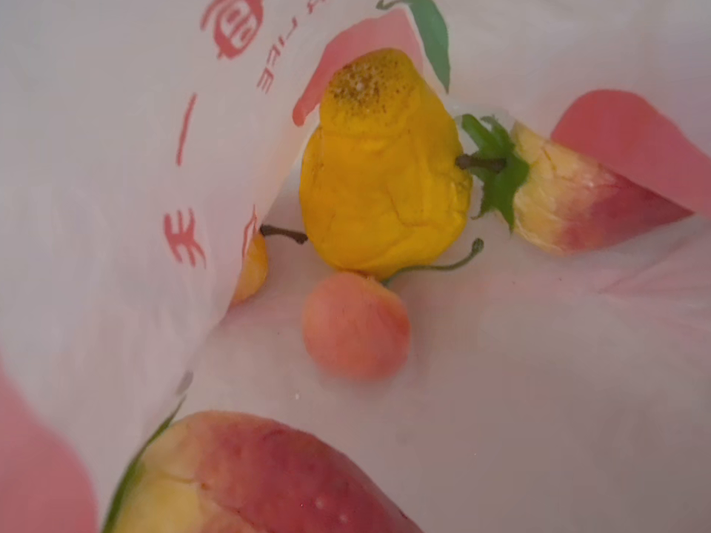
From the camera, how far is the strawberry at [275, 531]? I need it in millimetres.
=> Approximately 69 mm
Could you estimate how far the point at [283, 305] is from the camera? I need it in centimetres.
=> Approximately 20.4 cm
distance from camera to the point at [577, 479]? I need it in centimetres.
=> Approximately 17.1 cm
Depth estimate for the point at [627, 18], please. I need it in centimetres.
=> Approximately 13.1 cm
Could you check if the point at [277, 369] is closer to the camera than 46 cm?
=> Yes
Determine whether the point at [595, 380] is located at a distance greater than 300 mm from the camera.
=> No
